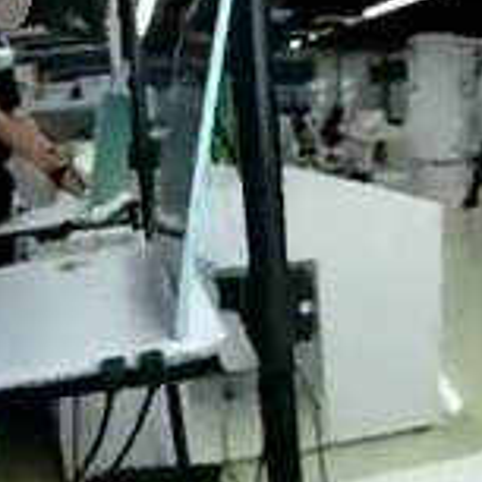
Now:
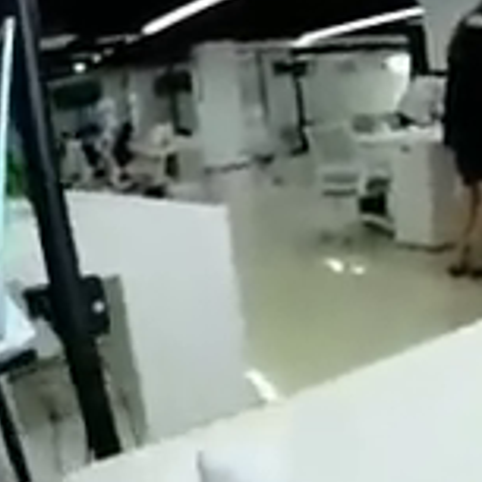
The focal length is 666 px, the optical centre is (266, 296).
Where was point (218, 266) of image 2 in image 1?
[421, 265]
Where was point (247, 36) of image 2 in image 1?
[467, 31]
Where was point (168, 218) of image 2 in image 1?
[373, 207]
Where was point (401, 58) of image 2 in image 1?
out of view
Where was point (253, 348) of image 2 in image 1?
[447, 357]
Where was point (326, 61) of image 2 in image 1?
out of view
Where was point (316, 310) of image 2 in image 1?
out of view
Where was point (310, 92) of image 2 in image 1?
out of view
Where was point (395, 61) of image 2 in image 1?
out of view
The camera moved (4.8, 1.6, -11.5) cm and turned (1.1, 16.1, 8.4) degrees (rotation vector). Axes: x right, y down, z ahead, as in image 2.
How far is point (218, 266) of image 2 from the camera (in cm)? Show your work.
Same point in image 1: (421, 265)
Lens distortion: small
Corrected for the turn = (421, 265) rotated by (-1.1, -16.1, -8.4) degrees = (227, 270)
Shift in x = 227 - 218 = 9 px, too small to triangulate
Depth ~ 216.7 cm
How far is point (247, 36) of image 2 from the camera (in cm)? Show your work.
Same point in image 1: (467, 31)
Lens distortion: too large to triangulate
Depth ~ 539.5 cm
